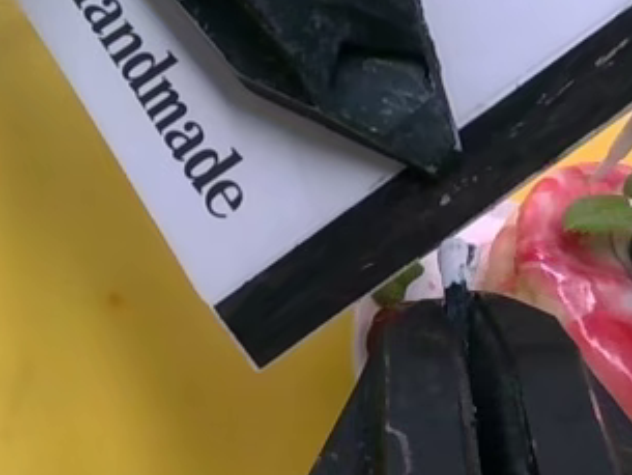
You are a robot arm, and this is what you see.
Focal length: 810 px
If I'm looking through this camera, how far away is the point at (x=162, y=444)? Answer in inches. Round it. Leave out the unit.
8
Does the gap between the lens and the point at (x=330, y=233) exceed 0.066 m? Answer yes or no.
yes
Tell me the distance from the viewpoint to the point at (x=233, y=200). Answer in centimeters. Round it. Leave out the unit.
11
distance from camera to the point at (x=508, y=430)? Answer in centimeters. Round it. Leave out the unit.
7
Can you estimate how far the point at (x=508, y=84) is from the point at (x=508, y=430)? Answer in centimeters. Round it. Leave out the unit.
5
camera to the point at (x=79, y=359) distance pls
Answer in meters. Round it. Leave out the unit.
0.20
